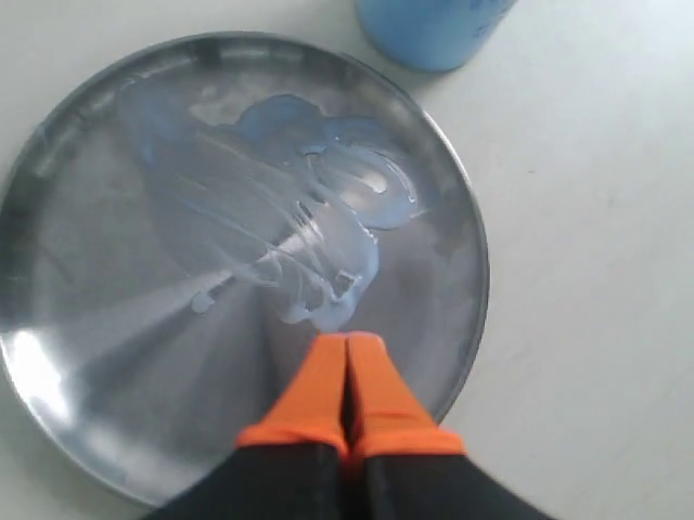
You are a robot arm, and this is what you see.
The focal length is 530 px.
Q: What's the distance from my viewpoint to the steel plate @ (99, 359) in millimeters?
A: 283
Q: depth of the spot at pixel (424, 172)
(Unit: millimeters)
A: 313
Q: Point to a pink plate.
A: no pink plate visible
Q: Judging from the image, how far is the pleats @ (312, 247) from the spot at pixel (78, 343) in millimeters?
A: no pleats visible
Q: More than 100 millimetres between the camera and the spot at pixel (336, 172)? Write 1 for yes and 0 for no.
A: 1
